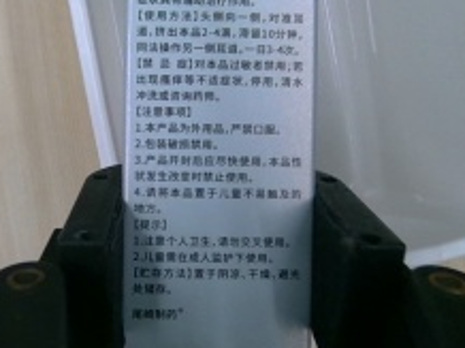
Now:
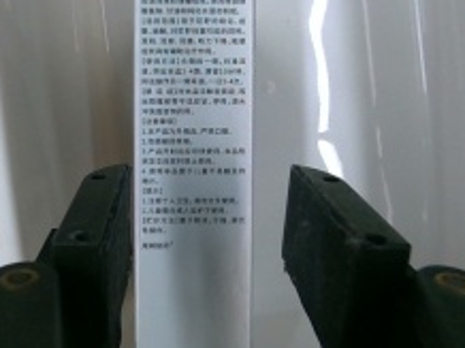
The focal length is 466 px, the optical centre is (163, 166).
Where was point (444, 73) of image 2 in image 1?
[350, 45]
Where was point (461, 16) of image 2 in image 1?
[358, 5]
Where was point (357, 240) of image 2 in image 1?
on the gripper
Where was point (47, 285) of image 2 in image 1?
on the gripper
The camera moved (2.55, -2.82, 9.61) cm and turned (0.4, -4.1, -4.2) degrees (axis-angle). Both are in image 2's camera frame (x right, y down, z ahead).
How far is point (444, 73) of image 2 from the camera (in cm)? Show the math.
In image 1: (350, 45)
Lens distortion: small
With the camera's turn undone = (350, 45) rotated by (-0.4, 4.1, 4.2) degrees = (398, 60)
Disparity in x = 398 - 444 = -46 px
Pixels from centre = 398 - 163 = 235 px
Depth = (focal length * move right - pixels from centre * move ahead) / disparity = (466 * 2.55 - 235 * 9.61) / (-46) = (1188.3 - 2258.35) / (-46) = -1070.05 / (-46) = 23.3 cm
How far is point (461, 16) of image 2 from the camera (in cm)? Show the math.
In image 1: (358, 5)
Lens distortion: small
With the camera's turn undone = (358, 5) rotated by (-0.4, 4.1, 4.2) degrees = (410, 20)
Disparity in x = 410 - 461 = -51 px
Pixels from centre = 410 - 163 = 247 px
Depth = (focal length * move right - pixels from centre * move ahead) / disparity = (466 * 2.55 - 247 * 9.61) / (-51) = (1188.3 - 2373.67) / (-51) = -1185.37 / (-51) = 23.2 cm
